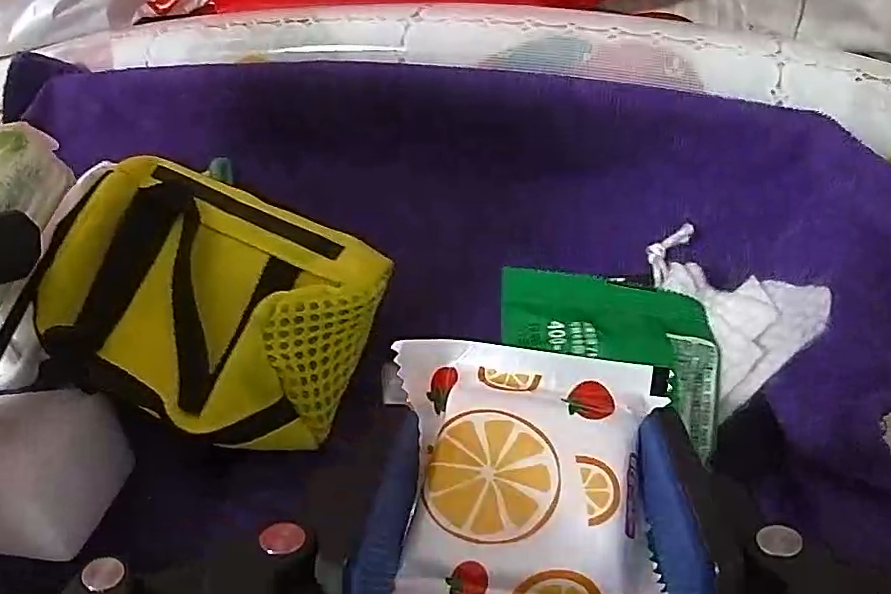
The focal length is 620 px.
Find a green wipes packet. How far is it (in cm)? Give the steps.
Pixel: (547, 310)
Endpoints: (508, 268), (716, 390)
Size in the image = √((716 − 508)² + (390 − 268)²) = 241 px
Real size ≈ 5.6 cm
Distance from the camera = focal length × real size / size in the image = 620 × 5.6 / 241 = 14.4 cm
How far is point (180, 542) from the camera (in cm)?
14.3
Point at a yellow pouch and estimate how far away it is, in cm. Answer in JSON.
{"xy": [192, 301], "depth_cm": 15.4}
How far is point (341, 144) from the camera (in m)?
0.199
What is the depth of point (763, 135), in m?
0.169
